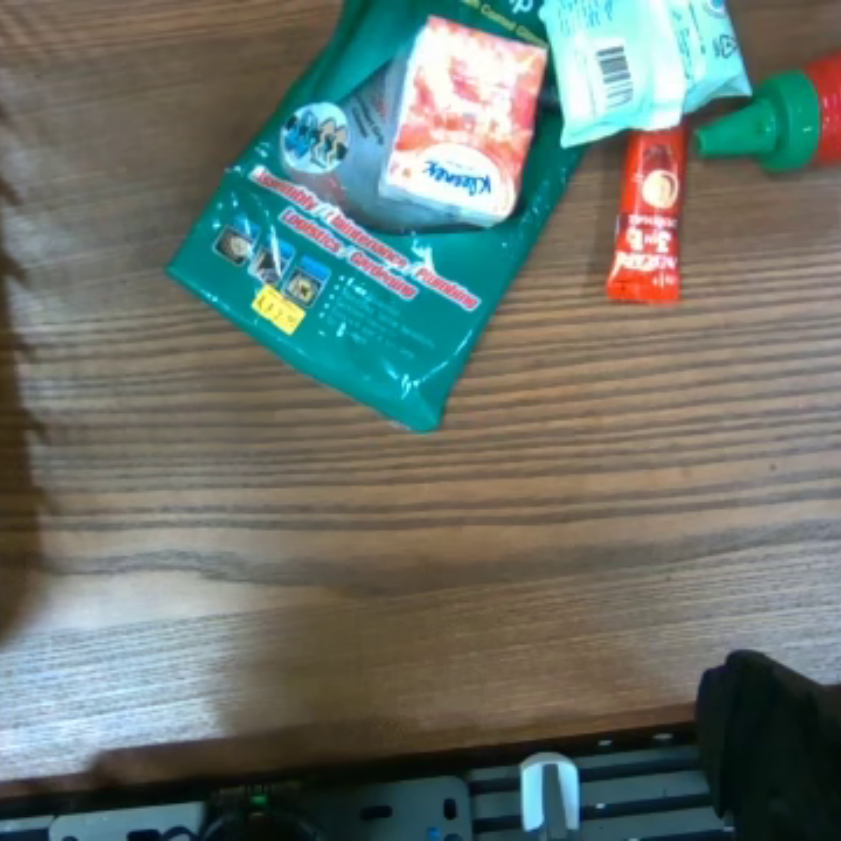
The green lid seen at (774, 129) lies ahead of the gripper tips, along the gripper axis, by 27 cm.
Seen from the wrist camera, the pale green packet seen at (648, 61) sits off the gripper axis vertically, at 7 cm up.
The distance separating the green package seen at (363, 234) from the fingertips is 26 cm.
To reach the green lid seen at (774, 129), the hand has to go right.
